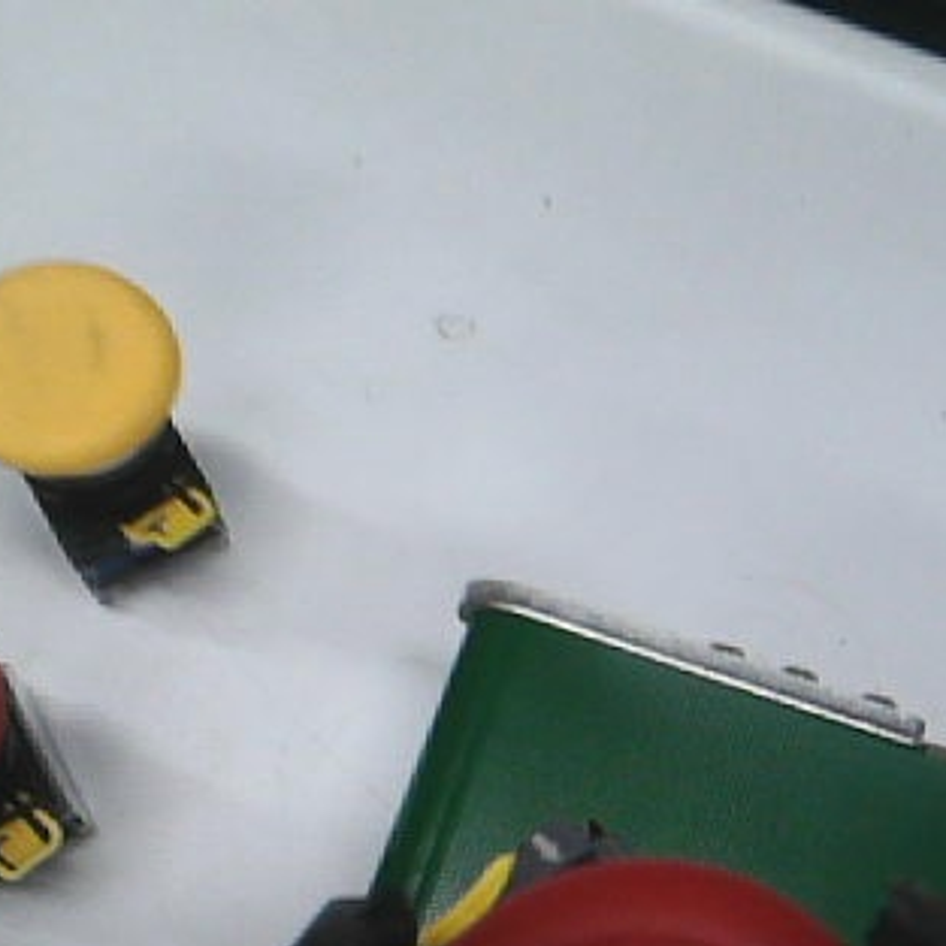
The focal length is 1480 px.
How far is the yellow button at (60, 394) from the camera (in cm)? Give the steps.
Actual size ≈ 3.7 cm
Endpoints: (60, 264), (60, 476)
Size in the image = 476 - 264 = 212 px
Depth = focal length × actual size / size in the image = 1480 × 3.7 / 212 = 25.8 cm
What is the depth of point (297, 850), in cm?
29.9
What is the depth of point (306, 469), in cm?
32.2
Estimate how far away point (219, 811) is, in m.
0.299
